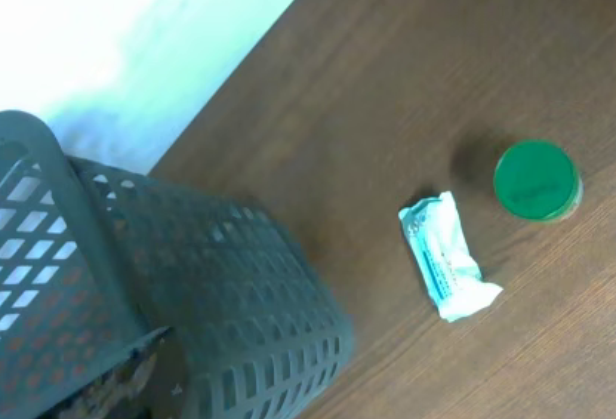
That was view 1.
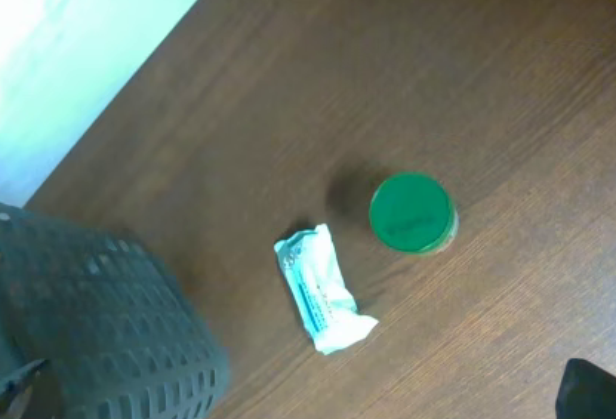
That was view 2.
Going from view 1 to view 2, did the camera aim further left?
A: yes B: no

B

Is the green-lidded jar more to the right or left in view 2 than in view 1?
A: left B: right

A

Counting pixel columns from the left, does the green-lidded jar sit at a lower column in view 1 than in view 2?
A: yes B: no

B

